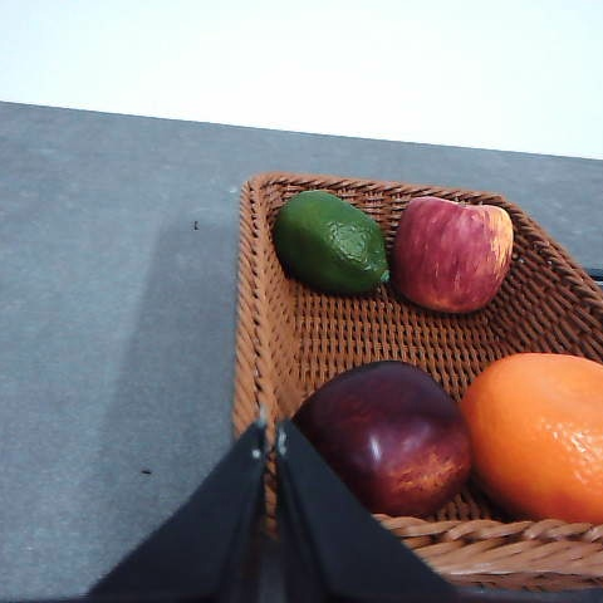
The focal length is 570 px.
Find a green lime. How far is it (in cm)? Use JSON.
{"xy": [328, 244], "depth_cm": 34.9}
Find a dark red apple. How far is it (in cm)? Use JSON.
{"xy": [383, 423], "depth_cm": 20.0}
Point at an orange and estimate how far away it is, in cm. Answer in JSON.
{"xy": [565, 434], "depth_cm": 20.8}
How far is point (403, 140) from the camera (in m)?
0.72
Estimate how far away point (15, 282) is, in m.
0.37
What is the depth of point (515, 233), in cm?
38.2
